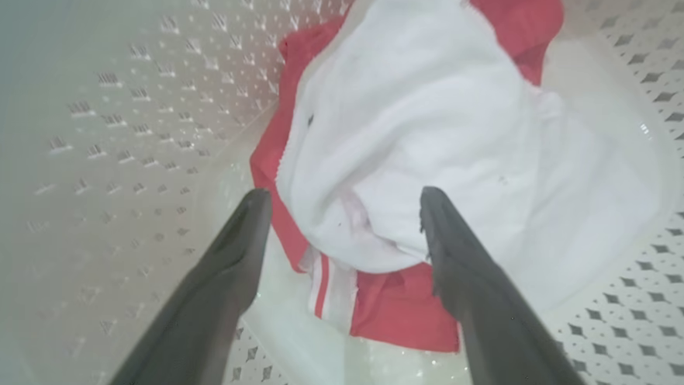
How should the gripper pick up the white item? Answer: Pinch a raised fold and lift gently.
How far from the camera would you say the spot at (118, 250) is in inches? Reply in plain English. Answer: The image puts the spot at (118, 250) at a depth of 6.0 inches.
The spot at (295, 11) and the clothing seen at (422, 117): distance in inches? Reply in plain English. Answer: From the spot at (295, 11) to the clothing seen at (422, 117) it is 2.3 inches.
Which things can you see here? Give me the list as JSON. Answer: ["white cloth", "red cloth with white trim", "pale perforated basket", "two dark gripper fingers"]
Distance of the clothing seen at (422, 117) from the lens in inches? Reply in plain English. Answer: The camera sees the clothing seen at (422, 117) at a depth of 5.1 inches.
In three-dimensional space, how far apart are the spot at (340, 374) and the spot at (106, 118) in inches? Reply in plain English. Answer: From the spot at (340, 374) to the spot at (106, 118) it is 6.8 inches.
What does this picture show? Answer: A gripper's two dark fingers reach down over crumpled white and red fabric lying in the bottom of a pale basket with holes in its sides.
